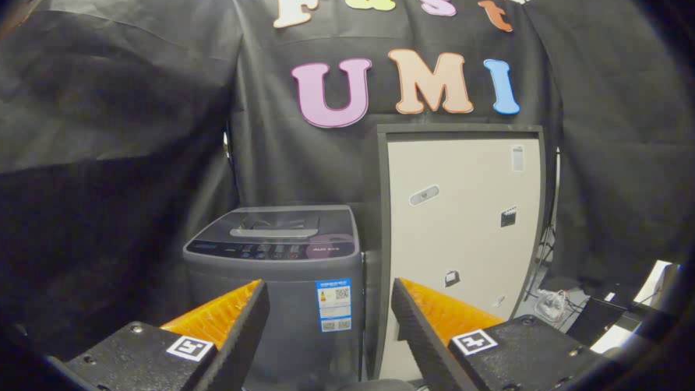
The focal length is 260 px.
If you stretched a string from the grey top-loading washing machine at x=288, y=314 straight to pixel x=334, y=33, how long would it be in metres? Answer in a sentence.
The vector from the grey top-loading washing machine at x=288, y=314 to pixel x=334, y=33 has a length of 0.96 m.
Tell me how far into the scene the grey top-loading washing machine at x=288, y=314 sits, measured from the camera. I need it in metres. Answer in a sentence.
The camera's distance to the grey top-loading washing machine at x=288, y=314 comes out to 0.31 m.
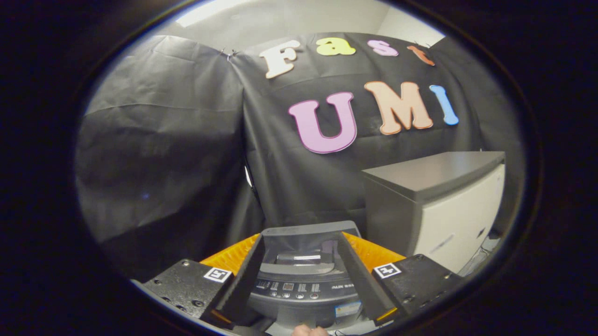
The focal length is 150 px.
If you stretched a string from pixel x=401, y=135 straight to the black cloth wall at x=187, y=154, how long would it be in metres? Answer in a sentence.
The vector from pixel x=401, y=135 to the black cloth wall at x=187, y=154 has a length of 0.65 m.
Tell me how far into the scene the black cloth wall at x=187, y=154 sits, measured from the camera. I need it in metres. Answer in a sentence.
The camera's distance to the black cloth wall at x=187, y=154 comes out to 0.34 m.
